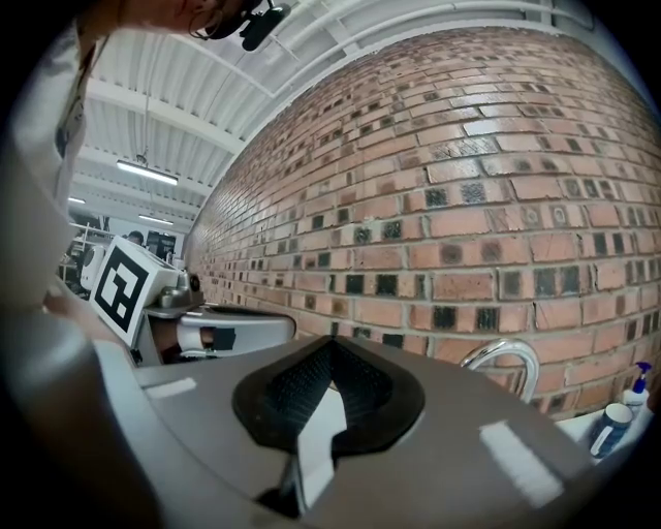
> Of the two, the spot at pixel (x=434, y=130) and the spot at pixel (x=224, y=286), which is closest to the camera? Answer in a sentence.
It's the spot at pixel (x=434, y=130).
> distance from camera to the spot at pixel (x=403, y=268)? Answer in a sentence.
The camera is 30.6 cm from the spot at pixel (x=403, y=268).
> I'd like the distance from the camera to the spot at pixel (x=464, y=324). Tell me briefly.
22.0 cm or so.
